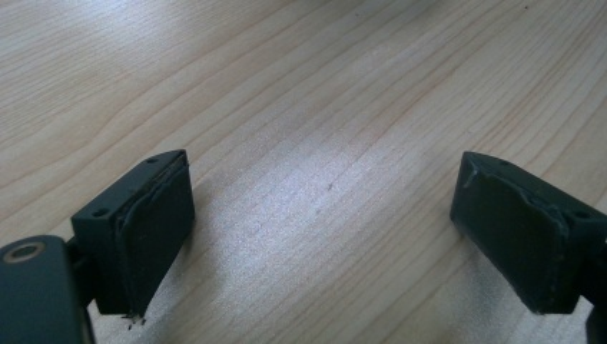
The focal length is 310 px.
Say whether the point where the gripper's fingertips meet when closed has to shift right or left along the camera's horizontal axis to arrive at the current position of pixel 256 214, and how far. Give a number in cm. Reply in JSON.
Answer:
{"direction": "left", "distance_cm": 2.5}

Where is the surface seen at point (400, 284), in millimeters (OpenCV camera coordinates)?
(29, 34, 93)

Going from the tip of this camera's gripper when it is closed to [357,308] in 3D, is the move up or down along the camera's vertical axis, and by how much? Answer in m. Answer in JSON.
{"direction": "down", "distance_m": 0.038}

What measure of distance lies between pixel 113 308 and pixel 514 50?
167mm

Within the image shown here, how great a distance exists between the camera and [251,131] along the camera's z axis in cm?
11.4

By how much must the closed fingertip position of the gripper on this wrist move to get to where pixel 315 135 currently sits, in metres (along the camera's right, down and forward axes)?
(-0.005, -0.015, 0.002)

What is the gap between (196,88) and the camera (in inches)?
4.77

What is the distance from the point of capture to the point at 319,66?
0.416 ft

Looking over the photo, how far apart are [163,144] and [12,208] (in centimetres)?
5.1

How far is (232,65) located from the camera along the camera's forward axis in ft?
0.414

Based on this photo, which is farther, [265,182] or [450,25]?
[450,25]

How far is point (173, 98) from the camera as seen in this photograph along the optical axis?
0.119 metres

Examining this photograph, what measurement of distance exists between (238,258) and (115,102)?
78mm

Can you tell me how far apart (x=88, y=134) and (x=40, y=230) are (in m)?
0.036

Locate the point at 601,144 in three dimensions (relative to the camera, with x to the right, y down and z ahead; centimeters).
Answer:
(11.0, -1.0, 11.4)

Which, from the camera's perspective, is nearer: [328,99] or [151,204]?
[151,204]

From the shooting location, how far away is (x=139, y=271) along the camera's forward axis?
0.216 feet

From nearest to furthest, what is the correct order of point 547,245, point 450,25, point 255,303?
point 547,245, point 255,303, point 450,25

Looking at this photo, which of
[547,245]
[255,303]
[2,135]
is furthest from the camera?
[2,135]

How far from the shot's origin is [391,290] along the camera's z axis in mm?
92

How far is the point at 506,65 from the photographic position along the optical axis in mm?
129

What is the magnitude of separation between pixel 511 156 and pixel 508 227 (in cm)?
5.7

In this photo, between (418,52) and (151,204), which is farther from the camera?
(418,52)

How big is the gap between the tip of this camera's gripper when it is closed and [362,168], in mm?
12

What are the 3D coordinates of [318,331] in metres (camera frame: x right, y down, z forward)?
(0.004, 0.045, 0.087)

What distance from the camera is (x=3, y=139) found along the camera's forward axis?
11.0 centimetres
